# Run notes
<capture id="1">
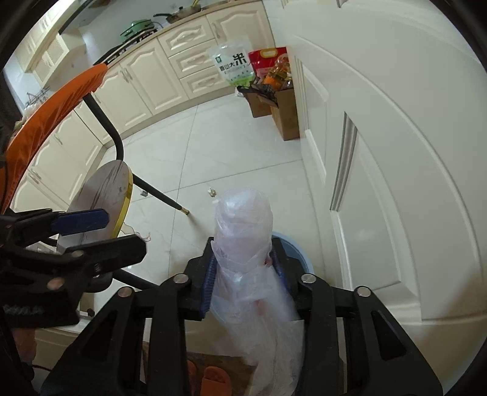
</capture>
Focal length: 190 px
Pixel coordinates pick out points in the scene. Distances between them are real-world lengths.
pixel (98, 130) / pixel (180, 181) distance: 148.0 centimeters
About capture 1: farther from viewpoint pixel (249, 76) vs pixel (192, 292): pixel (249, 76)
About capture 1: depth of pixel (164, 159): 119.7 centimeters
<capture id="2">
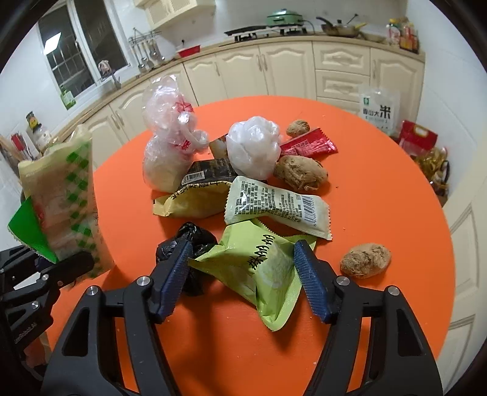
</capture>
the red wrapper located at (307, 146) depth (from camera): 18.0 centimeters
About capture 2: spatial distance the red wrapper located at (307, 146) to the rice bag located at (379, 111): 127.0 centimeters
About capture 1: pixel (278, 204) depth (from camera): 78.3 centimeters
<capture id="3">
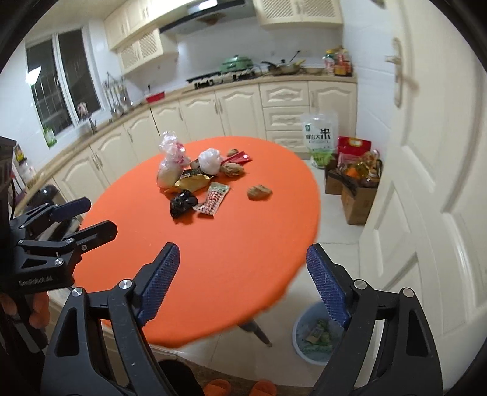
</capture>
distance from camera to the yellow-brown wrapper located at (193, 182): 35.5 centimeters
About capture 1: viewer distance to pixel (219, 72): 122.9 centimeters
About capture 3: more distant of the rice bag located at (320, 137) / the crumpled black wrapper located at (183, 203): the rice bag
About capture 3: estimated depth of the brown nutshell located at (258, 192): 31.8 centimeters
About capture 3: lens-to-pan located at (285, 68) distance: 136.9 centimeters
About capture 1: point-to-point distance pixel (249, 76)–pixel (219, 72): 23.6 centimeters
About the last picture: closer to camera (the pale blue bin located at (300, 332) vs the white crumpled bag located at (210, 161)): the white crumpled bag
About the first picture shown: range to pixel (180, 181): 102.6 centimeters
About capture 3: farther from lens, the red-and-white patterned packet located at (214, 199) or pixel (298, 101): pixel (298, 101)
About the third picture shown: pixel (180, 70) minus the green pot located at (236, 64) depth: 51.9 centimeters
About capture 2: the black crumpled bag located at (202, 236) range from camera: 12.6 centimeters
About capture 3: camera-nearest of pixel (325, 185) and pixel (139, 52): pixel (325, 185)
